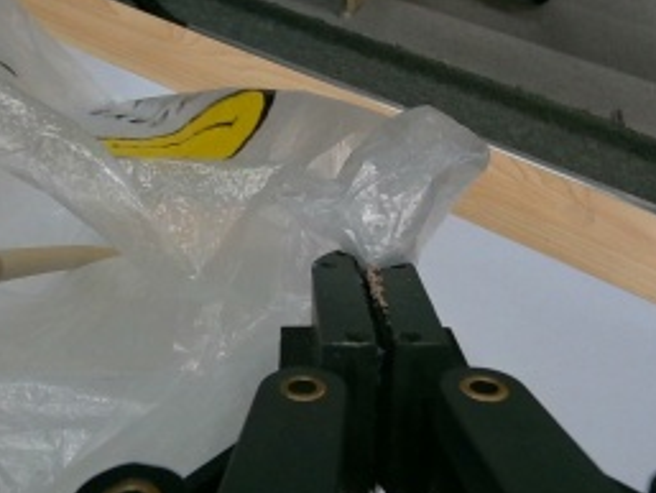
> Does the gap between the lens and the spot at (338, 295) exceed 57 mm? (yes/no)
yes
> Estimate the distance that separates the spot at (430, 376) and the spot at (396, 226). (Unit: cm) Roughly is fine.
5 cm
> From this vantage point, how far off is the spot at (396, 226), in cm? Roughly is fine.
12 cm
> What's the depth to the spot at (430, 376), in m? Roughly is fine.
0.08 m
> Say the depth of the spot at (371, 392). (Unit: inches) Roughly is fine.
3 in
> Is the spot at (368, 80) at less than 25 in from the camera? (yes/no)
no
